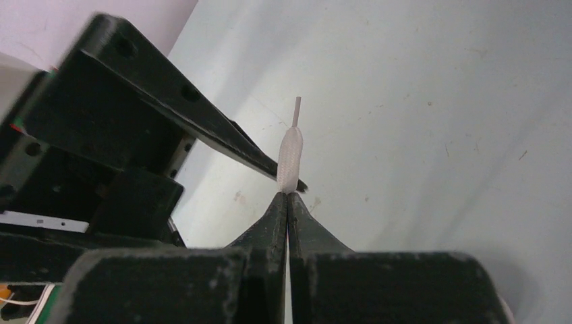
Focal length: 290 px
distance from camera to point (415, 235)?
It's about 33.1 cm away.
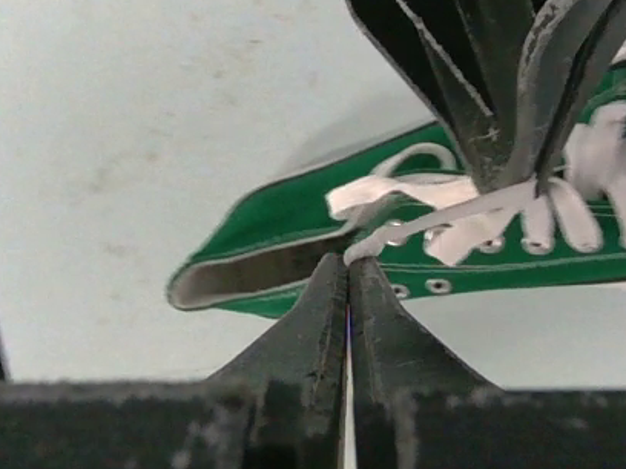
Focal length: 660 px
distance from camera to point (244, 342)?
It's about 35.0 cm away.
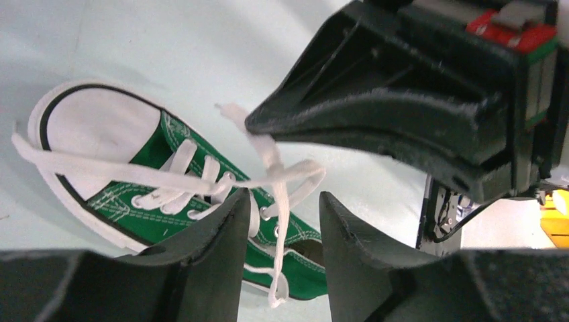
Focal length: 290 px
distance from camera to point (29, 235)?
It's about 17.3 cm away.
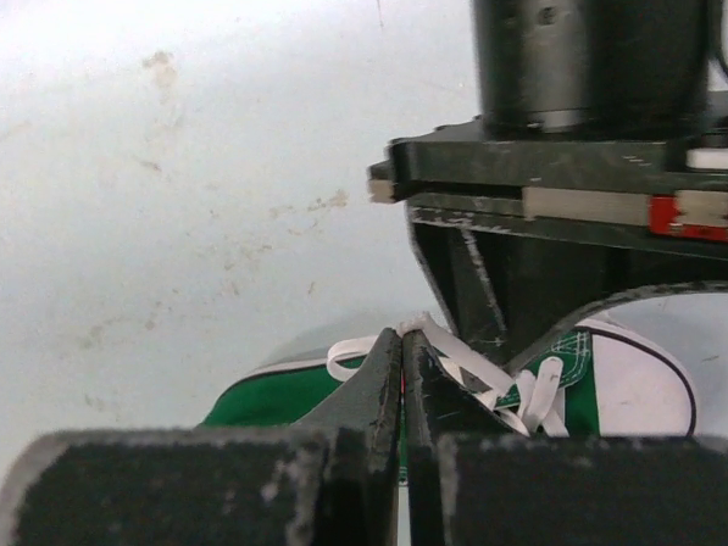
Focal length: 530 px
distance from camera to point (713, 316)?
It's about 28.6 cm away.
